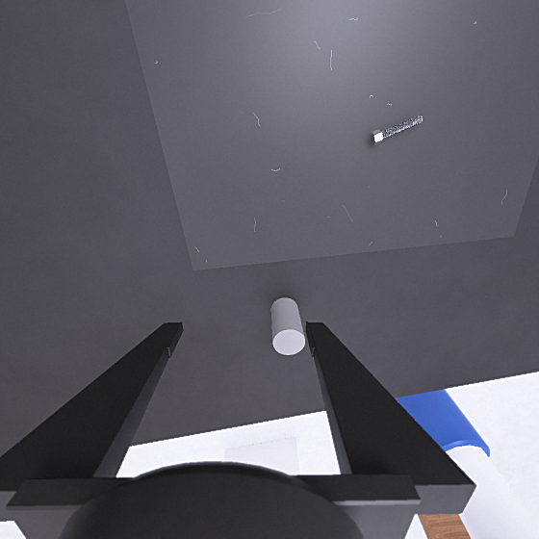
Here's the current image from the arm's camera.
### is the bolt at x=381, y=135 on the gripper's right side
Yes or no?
Yes

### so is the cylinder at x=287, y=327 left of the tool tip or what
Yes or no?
No

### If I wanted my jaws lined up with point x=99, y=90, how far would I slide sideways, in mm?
Left 115 millimetres

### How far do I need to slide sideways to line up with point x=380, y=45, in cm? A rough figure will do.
Right 10 centimetres

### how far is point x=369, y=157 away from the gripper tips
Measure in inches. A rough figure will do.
7 inches

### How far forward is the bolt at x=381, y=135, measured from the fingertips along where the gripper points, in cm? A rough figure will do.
12 centimetres

